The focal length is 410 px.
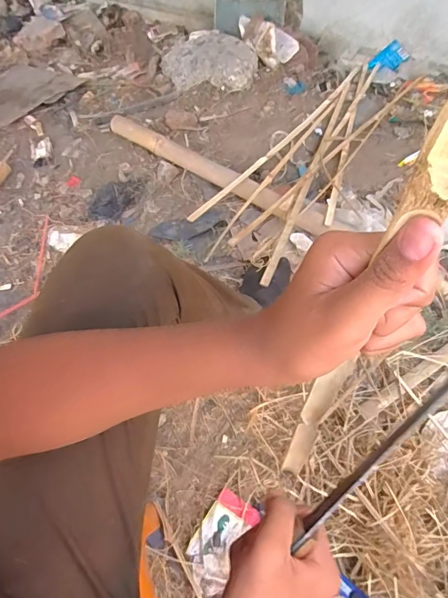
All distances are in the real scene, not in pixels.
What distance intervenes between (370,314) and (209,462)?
1.863ft

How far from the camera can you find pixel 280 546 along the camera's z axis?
0.285m

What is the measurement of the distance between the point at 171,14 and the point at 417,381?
144.4 centimetres

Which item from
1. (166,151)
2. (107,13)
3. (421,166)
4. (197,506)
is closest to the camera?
(421,166)

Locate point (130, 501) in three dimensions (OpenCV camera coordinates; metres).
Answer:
(-0.081, 0.176, 0.357)

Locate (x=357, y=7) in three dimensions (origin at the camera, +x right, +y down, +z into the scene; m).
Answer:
(0.387, -0.843, 1.191)

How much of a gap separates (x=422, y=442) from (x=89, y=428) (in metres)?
0.597

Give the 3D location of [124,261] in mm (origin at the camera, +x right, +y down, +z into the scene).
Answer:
(-89, -34, 370)

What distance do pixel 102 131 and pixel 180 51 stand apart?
1.204ft

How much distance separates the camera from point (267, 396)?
747 millimetres

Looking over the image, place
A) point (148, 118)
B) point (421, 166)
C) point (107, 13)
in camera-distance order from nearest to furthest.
1. point (421, 166)
2. point (148, 118)
3. point (107, 13)

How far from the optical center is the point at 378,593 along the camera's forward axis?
590mm

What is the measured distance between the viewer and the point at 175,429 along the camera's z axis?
72.1cm

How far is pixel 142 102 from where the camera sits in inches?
46.99

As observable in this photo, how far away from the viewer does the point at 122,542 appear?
351mm

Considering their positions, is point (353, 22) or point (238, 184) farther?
point (353, 22)

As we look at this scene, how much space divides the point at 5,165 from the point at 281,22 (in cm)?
92.3

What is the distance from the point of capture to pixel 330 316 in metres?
0.211

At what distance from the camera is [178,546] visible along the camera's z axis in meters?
0.631

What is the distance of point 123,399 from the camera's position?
282mm

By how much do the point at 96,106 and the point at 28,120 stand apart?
0.631 feet

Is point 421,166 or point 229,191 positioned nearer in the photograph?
point 421,166
